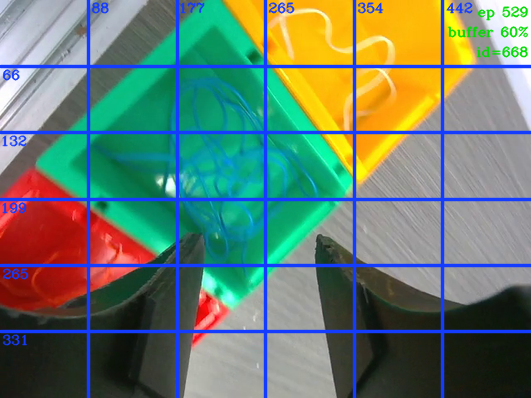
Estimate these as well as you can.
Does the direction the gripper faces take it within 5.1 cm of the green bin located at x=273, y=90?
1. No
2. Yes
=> 2
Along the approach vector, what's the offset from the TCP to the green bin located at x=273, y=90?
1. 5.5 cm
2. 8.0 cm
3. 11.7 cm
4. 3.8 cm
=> 2
